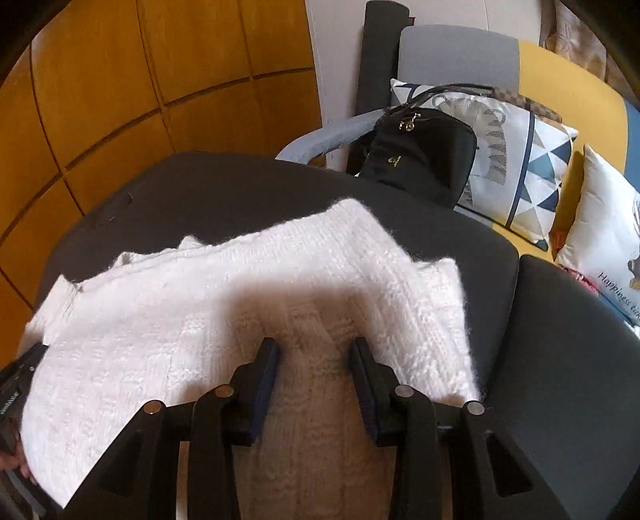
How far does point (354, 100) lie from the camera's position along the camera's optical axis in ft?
2.944

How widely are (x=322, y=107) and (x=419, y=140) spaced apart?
84.8 cm

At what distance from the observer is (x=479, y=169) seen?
427mm

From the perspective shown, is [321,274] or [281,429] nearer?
[281,429]

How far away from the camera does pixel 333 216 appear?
17.1cm

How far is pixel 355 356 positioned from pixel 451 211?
0.623ft

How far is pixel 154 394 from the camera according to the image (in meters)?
0.102

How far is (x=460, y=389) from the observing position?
0.085m

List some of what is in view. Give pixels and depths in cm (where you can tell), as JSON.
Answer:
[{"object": "sofa", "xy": [568, 76]}, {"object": "black bag", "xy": [420, 156], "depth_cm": 43.6}]

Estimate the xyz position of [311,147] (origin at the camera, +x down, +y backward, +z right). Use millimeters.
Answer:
(-261, -440, -7)

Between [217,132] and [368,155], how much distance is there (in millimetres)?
554

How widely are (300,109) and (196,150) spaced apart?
558mm

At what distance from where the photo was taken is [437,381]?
9.0 centimetres

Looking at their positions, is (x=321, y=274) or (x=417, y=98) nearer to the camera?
(x=321, y=274)

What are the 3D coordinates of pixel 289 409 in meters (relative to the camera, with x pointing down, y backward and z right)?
(0.056, -0.095, -0.011)

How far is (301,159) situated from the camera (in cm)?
42.6

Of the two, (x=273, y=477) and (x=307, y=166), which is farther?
(x=307, y=166)

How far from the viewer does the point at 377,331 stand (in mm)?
114
